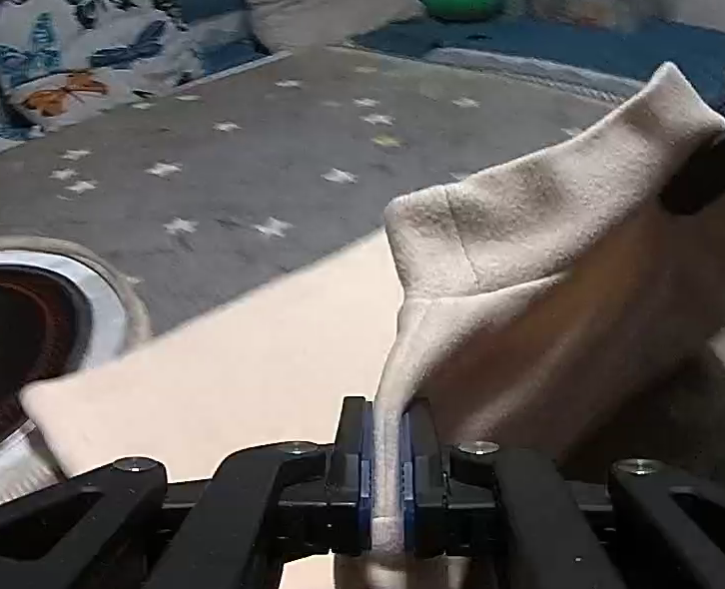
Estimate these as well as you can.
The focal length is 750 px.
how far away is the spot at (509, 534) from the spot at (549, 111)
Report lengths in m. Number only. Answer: 0.61
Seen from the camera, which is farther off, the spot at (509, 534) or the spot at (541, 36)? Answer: spot at (541, 36)
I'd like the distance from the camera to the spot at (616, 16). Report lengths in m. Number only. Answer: 2.08
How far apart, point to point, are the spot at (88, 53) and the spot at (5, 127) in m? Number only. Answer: 0.34
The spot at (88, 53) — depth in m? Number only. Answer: 1.92
